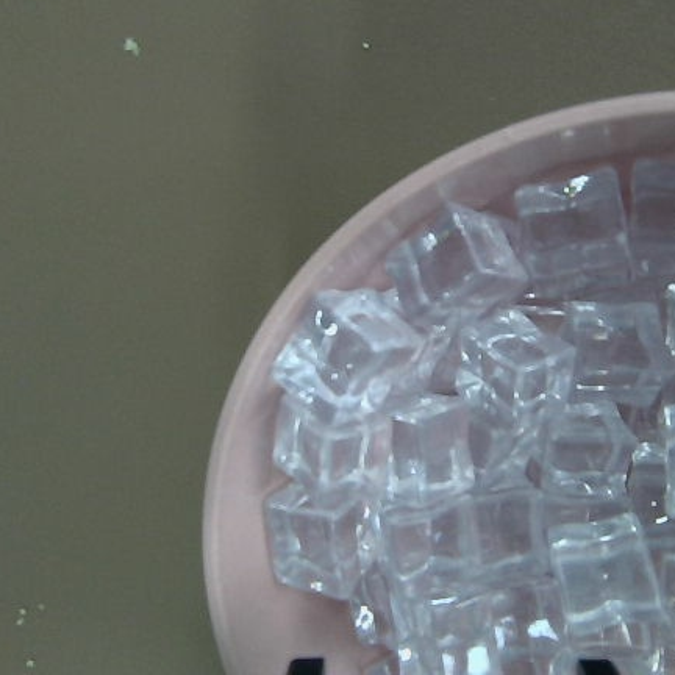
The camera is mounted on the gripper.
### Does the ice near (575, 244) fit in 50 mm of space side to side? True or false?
True

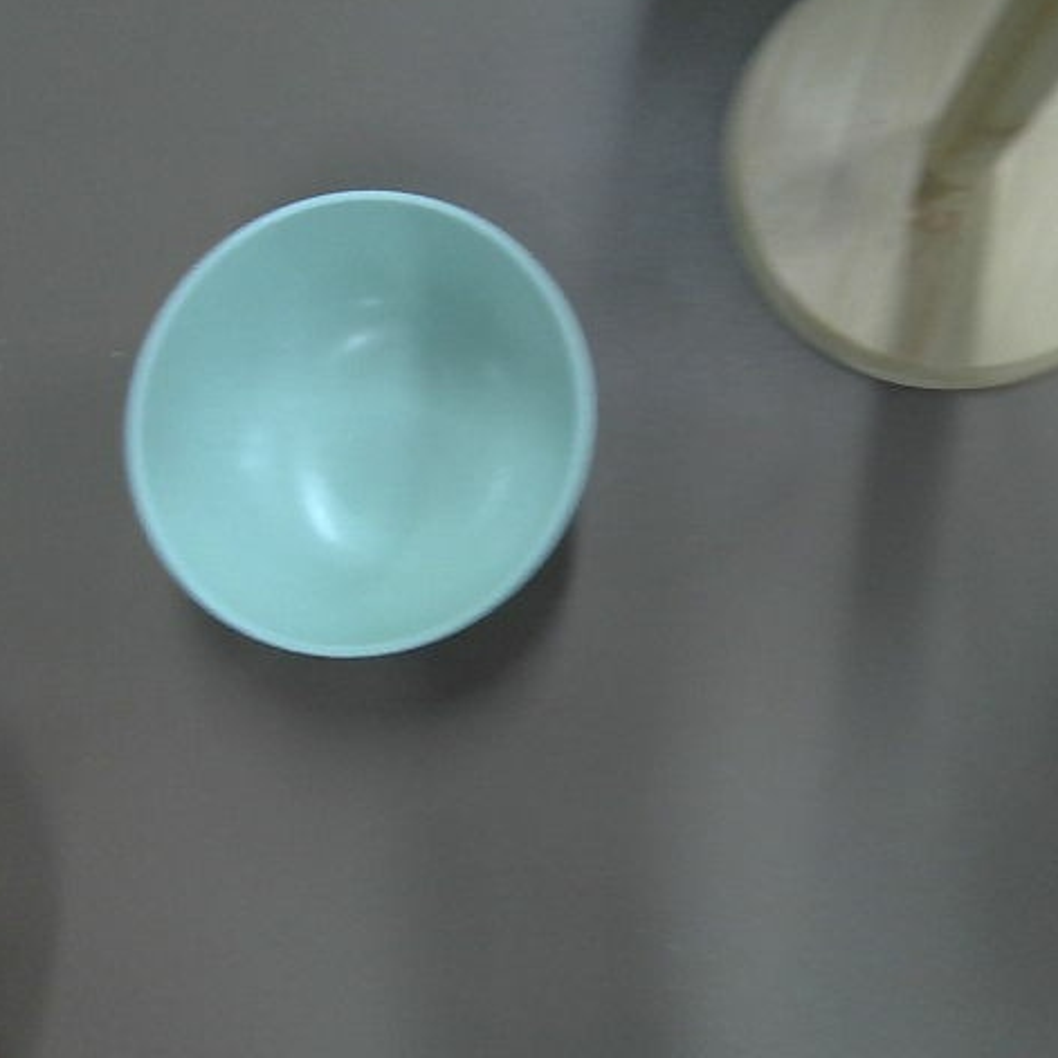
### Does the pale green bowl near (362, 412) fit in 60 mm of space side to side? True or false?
False

